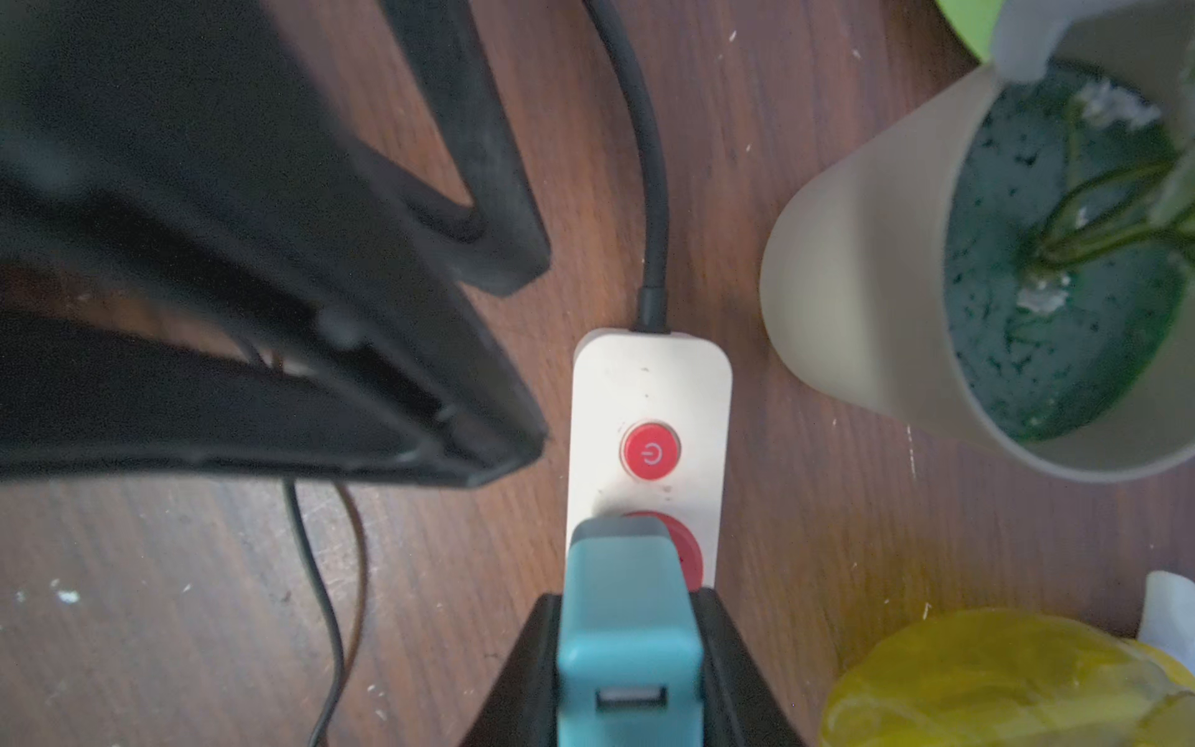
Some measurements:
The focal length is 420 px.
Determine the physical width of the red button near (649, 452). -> 1.7 centimetres
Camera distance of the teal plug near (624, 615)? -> 7.7 centimetres
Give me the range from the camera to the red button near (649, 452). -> 12.2 centimetres
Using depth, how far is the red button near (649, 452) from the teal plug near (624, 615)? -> 5.0 centimetres
